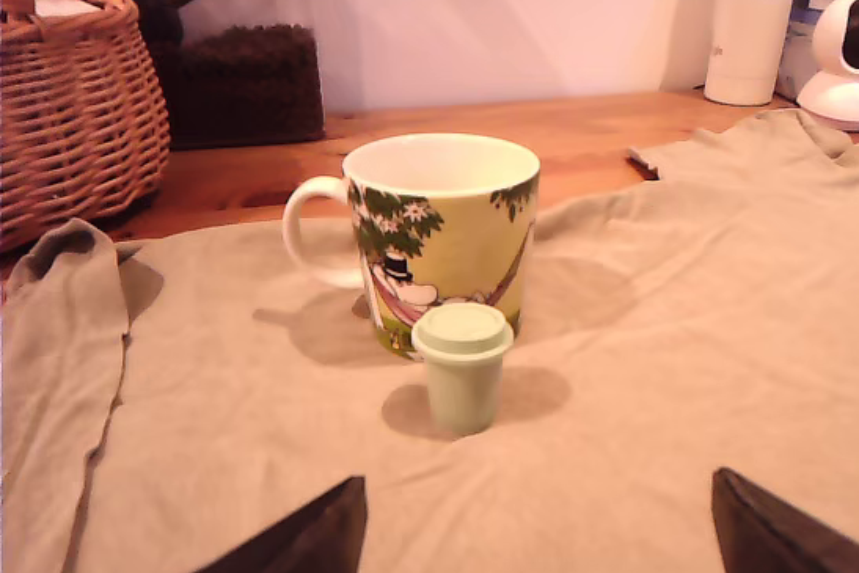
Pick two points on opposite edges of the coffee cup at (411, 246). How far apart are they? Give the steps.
True size ≈ 10.7 cm
Endpoints: (286, 246), (530, 246)
Apparent size = 530 - 286 = 244 px
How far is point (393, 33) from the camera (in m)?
0.657
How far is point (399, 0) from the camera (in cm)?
64.5
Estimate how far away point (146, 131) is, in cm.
43.0
